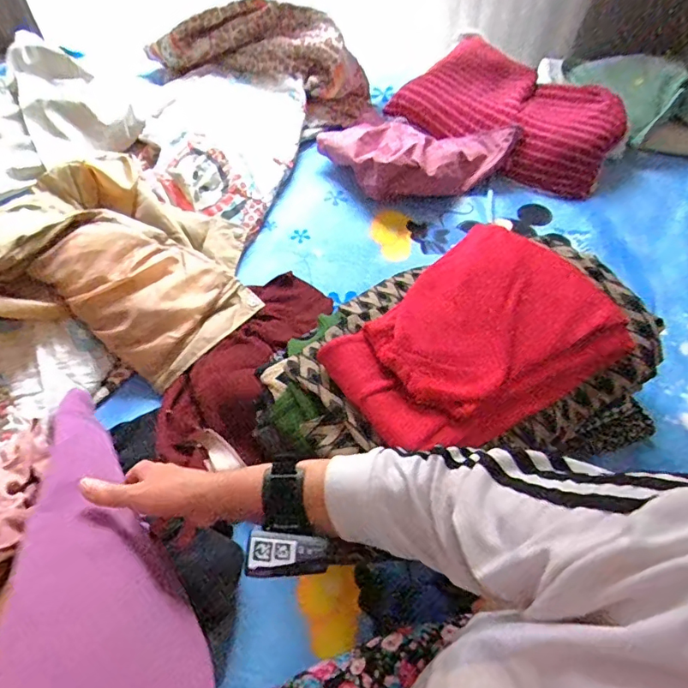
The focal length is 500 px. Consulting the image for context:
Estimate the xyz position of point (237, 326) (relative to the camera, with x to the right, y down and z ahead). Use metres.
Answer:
(-0.169, -0.029, 0.790)

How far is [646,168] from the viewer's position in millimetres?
963

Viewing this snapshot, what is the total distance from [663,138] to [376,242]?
0.823 metres

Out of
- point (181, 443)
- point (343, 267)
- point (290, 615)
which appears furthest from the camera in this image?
point (343, 267)

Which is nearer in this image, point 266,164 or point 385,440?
point 385,440

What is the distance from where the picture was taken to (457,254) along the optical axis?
0.721 m

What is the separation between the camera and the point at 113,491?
0.442 meters

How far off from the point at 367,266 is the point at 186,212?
0.335 m

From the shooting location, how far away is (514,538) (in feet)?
1.002

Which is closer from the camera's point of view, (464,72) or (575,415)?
(575,415)

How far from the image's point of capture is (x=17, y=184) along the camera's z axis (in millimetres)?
962

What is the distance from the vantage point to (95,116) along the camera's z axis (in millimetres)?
981

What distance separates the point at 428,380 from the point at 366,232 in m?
0.466

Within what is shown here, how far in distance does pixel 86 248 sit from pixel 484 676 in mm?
721

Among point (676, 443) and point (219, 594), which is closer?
point (219, 594)

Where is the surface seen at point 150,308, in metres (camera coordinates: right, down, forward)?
(-0.288, -0.052, 0.734)

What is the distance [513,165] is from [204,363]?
72.3 centimetres

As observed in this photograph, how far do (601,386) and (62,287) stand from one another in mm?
753

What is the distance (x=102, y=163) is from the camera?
31.62 inches

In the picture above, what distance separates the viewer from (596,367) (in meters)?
0.621

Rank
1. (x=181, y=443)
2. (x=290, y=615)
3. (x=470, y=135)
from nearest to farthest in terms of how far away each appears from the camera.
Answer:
(x=290, y=615) < (x=181, y=443) < (x=470, y=135)

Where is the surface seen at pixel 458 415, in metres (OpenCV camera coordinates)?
(0.124, 0.077, 0.547)

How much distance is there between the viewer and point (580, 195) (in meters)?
0.991
